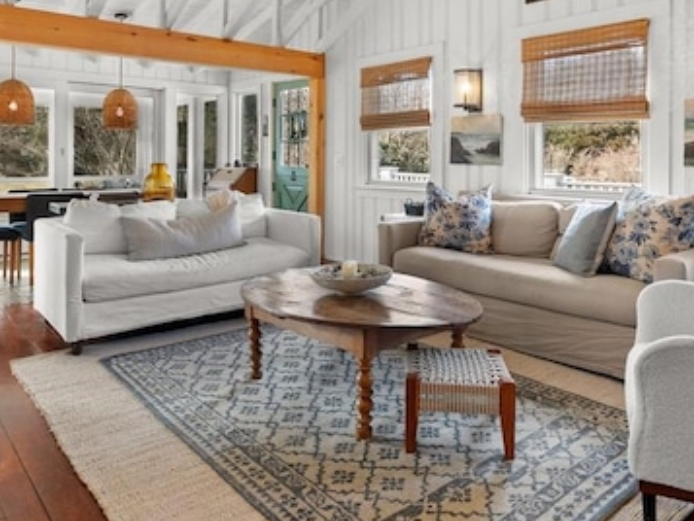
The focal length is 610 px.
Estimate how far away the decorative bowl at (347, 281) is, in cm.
286.1
